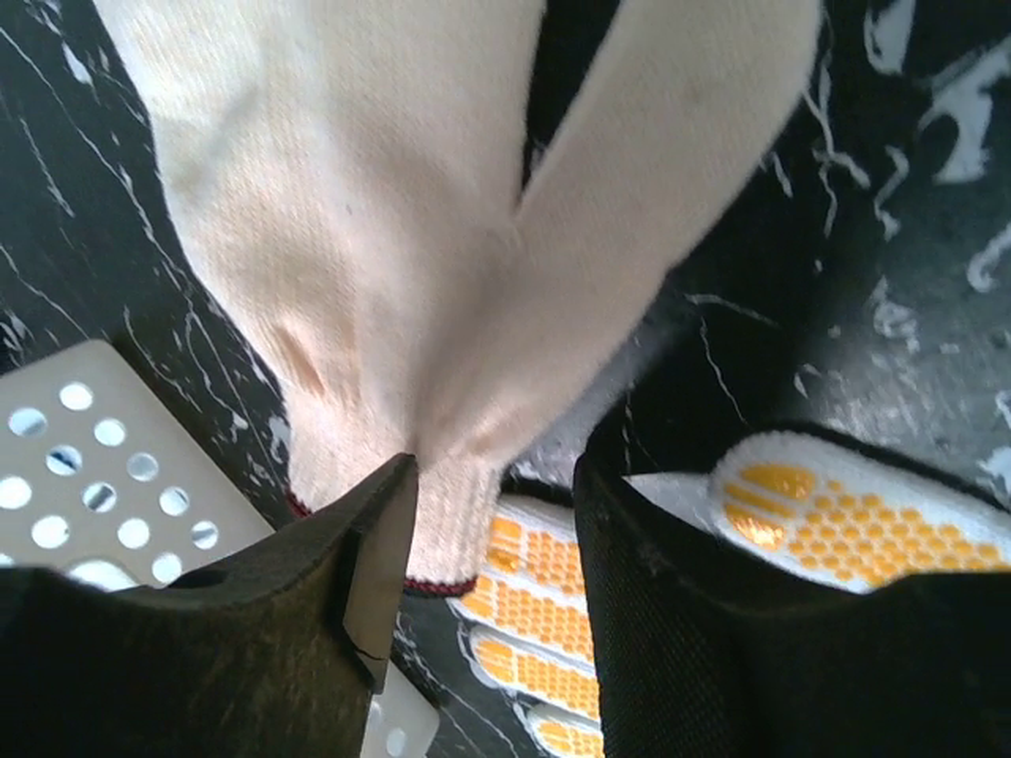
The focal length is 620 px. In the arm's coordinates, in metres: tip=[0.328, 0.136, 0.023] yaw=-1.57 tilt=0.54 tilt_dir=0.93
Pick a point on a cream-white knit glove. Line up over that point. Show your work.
Cream-white knit glove: at (430, 308)
Spot straight below the gripper: (496, 466)
Gap right in the picture ~ -0.014 m
Gap up in the picture ~ 0.040 m
Picture right, in the arm's axes = (cos(yaw), sin(yaw)) = (cos(-1.57), sin(-1.57)) = (0.001, -1.000)
Picture up, in the arm's axes = (-sin(yaw), cos(yaw)) = (1.000, 0.001)
Move = gap right * picture right + gap up * picture up = -0.014 * (0.001, -1.000) + 0.040 * (1.000, 0.001) = (0.040, 0.014) m
Target = tip + move = (0.328, 0.136) + (0.040, 0.014) = (0.368, 0.150) m
Length of the move = sqrt(0.040**2 + 0.014**2) = 0.042 m
Lined up already (within 0.02 m)? 0.042 >= 0.02, so no
